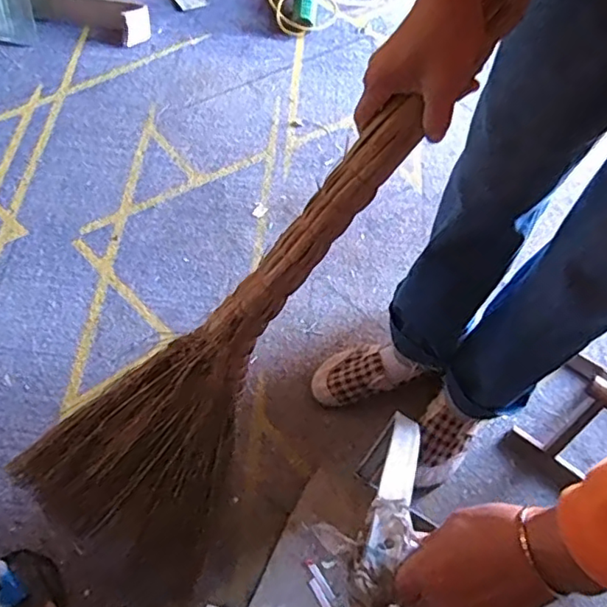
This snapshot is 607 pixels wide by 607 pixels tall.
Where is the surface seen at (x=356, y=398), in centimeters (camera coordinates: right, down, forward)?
(8.5, 15.5, 95.2)

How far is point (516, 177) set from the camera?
626 mm

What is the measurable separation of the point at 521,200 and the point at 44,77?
114.4 cm

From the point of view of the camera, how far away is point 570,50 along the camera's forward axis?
1.738 ft

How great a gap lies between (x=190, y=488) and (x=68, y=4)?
128.5 cm

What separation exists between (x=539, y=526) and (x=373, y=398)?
0.60m

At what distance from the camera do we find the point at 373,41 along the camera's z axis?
149.3 centimetres

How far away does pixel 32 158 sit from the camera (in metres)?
1.19

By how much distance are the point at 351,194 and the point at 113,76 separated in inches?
41.20

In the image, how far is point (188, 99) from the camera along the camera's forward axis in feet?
4.31

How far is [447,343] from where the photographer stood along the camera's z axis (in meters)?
0.94

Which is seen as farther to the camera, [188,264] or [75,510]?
[188,264]

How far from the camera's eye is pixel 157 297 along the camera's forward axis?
3.471 ft

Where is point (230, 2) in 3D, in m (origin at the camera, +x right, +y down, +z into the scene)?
(-0.190, -0.783, 1.474)

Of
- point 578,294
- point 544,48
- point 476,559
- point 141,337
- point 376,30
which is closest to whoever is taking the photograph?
point 476,559

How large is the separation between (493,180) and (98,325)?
2.339 ft

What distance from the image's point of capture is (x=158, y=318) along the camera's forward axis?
104.6cm

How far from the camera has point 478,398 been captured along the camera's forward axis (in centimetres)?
86.7

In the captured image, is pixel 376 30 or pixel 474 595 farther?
pixel 376 30

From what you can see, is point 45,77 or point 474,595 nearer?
point 474,595

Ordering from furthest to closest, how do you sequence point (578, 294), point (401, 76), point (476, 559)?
point (578, 294) → point (401, 76) → point (476, 559)

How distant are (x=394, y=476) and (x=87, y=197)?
0.91 m

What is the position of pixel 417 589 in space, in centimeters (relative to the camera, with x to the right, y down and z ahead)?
(8.2, 20.8, 42.6)
